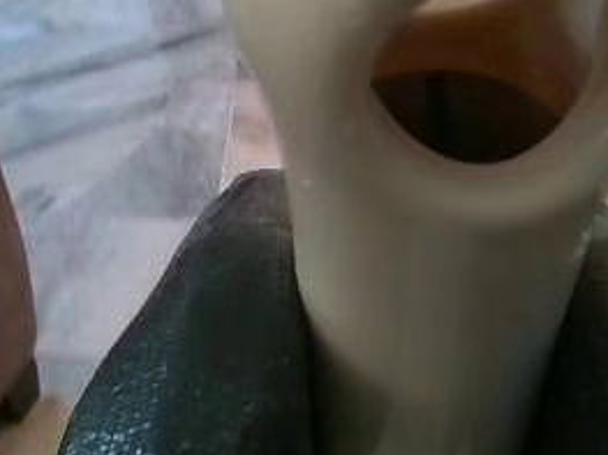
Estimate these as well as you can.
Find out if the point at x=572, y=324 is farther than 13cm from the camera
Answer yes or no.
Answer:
no
